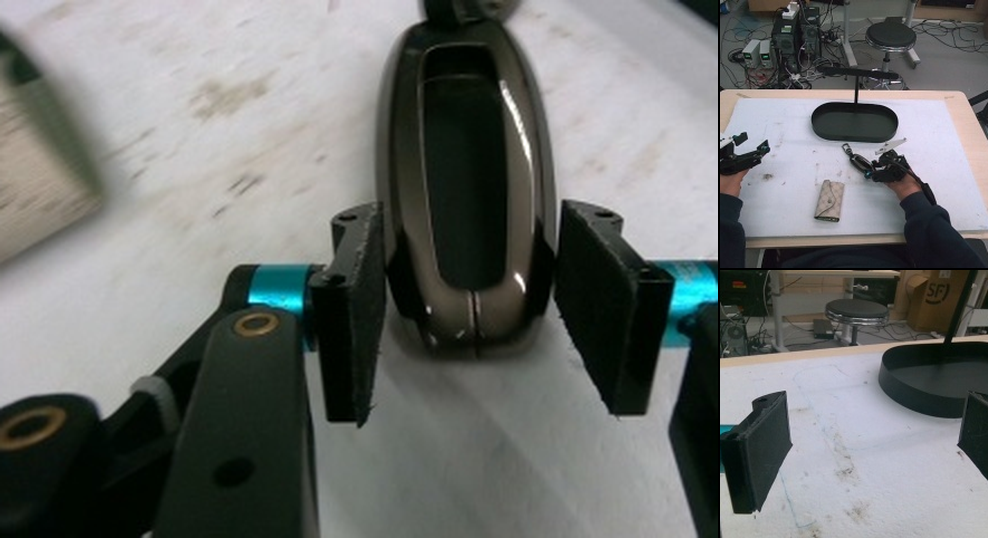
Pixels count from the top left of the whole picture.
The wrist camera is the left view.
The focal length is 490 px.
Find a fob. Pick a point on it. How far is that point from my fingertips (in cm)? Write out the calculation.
Where the fingertips would meet: at (471, 296), depth ≈ 11.2 cm
Fob: at (468, 191), depth ≈ 10.3 cm
Forward = object depth - fingertip depth = 10.3 - 11.2 = -0.9 cm
Right of the fingertips ≈ -0.1 cm
Down from the fingertips ≈ -2.3 cm
Distance = √(forward² + right² + down²) = √((-0.9)² + (-0.1)² + (-2.3)²) = 2.5 cm
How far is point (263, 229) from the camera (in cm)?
12.5
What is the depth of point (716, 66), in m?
0.14
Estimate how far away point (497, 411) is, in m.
0.11
